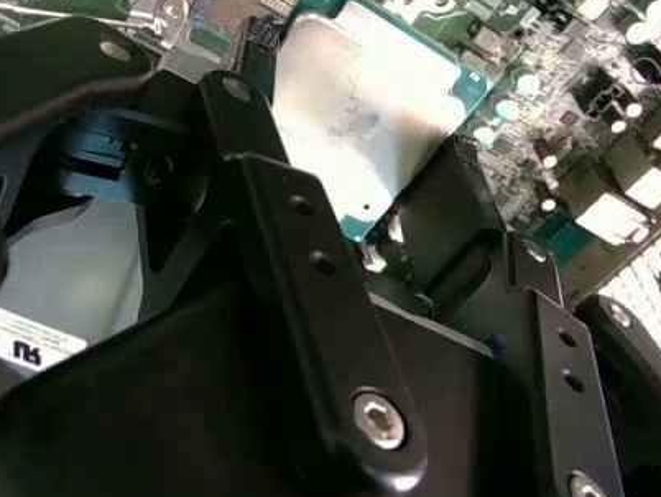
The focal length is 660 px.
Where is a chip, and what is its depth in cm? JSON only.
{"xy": [365, 107], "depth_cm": 14.8}
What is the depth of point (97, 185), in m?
0.107
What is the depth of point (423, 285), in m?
0.144
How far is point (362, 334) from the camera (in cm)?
7.7
